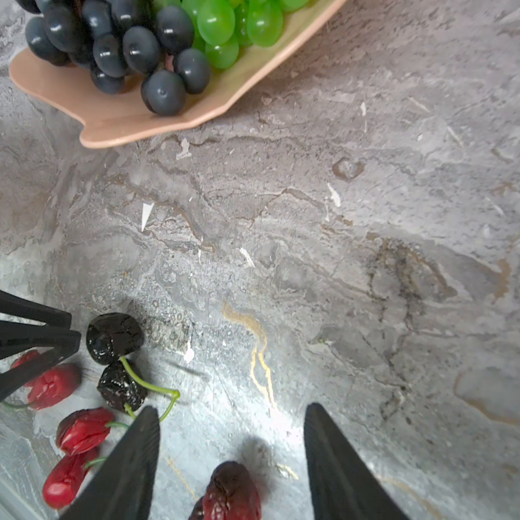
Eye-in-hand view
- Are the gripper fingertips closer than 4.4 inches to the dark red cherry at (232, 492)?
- Yes
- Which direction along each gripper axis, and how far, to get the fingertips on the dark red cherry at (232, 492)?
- Right 0.1 inches, down 2.3 inches, forward 0.4 inches
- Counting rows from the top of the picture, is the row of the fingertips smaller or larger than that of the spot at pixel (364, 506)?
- Smaller
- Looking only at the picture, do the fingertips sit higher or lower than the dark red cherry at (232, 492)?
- Higher
